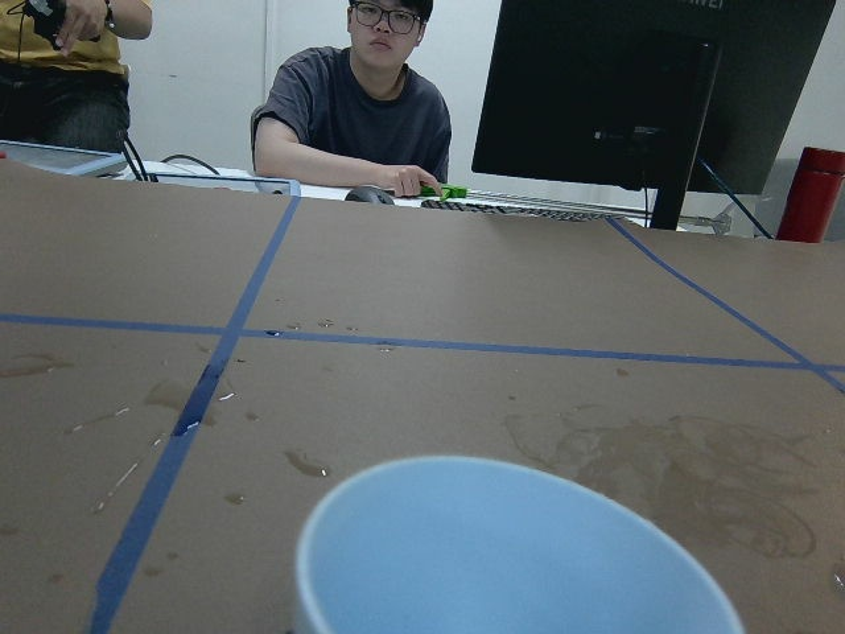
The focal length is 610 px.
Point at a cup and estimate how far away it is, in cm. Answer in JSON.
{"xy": [439, 544], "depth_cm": 17.3}
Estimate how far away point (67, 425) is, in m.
0.275
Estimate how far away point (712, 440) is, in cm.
32.5
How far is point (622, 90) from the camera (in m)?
0.864
